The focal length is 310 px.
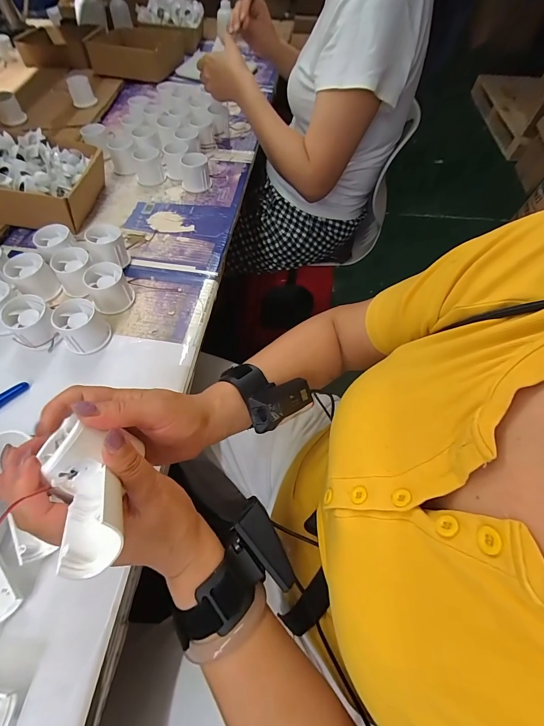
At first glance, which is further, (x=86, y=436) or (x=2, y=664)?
(x=2, y=664)

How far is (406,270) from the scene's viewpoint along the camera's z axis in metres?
1.530

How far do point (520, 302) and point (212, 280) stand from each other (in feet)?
1.229

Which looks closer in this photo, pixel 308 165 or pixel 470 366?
pixel 470 366

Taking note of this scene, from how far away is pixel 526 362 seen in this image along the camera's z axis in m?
0.188

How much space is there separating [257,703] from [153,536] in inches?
5.42

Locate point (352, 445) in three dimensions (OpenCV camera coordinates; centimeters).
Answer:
(6.3, 6.5, 26.7)

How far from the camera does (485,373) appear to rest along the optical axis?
0.204m

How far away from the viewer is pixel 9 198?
17.18 inches

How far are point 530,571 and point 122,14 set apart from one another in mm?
1534

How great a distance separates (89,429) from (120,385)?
18.6cm

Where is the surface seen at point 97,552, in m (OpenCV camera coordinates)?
(-0.100, 0.107, 0.179)

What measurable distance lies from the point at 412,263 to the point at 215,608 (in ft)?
5.393

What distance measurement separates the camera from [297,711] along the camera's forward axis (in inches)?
9.56

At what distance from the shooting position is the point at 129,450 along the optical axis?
0.689 feet

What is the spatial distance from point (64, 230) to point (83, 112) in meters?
0.573

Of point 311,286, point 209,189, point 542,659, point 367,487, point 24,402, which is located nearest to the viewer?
point 542,659

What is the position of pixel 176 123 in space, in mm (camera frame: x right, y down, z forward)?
(-206, -513, 618)

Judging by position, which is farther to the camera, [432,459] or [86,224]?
[86,224]

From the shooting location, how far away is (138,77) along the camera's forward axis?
830 mm

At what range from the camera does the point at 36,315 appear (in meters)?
0.372

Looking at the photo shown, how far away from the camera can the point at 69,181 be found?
1.676 ft

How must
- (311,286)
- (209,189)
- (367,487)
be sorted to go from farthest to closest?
(311,286)
(209,189)
(367,487)
